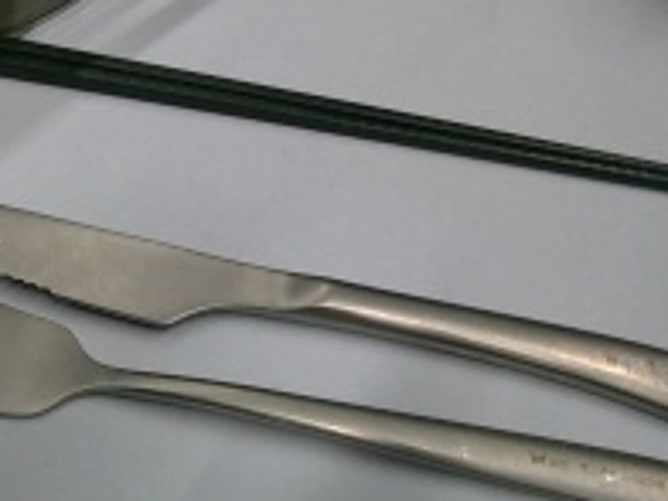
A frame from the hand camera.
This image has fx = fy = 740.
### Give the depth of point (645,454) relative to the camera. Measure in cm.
17.3 cm

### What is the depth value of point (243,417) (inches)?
6.2 in

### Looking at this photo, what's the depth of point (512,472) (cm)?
16.2 cm

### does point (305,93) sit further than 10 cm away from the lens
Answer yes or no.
yes

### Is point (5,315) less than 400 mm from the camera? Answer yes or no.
yes

